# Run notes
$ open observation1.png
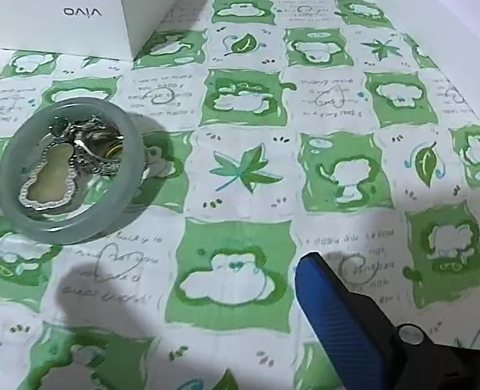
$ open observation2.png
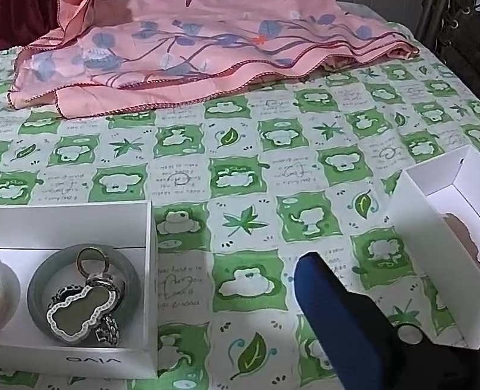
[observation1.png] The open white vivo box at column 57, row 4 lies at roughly 175 mm from the camera.
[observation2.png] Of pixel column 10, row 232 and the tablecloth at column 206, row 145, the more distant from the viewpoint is the tablecloth at column 206, row 145.
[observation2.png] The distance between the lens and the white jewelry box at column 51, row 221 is 209 mm.
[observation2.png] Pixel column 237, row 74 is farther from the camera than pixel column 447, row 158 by 116 mm.
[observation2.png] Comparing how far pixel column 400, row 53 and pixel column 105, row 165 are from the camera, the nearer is pixel column 105, row 165.
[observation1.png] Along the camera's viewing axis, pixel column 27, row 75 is 195 mm out.
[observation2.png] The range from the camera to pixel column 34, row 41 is 457 mm.
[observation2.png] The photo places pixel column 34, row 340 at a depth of 181 mm.
